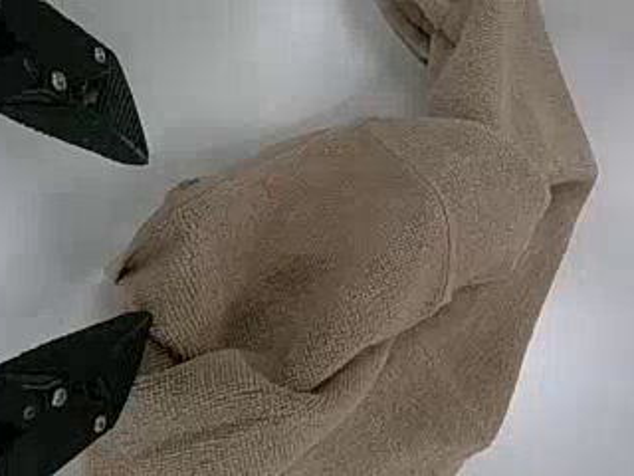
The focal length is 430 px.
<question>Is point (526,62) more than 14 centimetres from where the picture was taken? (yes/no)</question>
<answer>yes</answer>
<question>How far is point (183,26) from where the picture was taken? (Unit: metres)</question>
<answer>Looks like 0.255 metres.</answer>
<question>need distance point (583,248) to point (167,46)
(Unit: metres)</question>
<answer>Around 0.348 metres, point to point.</answer>
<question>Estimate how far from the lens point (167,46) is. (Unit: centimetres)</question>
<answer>The camera is 24.8 centimetres from point (167,46).</answer>
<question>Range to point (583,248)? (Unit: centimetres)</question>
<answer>It's roughly 35.8 centimetres from the lens.</answer>
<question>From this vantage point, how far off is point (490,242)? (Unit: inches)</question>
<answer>Depth: 9.2 inches.</answer>
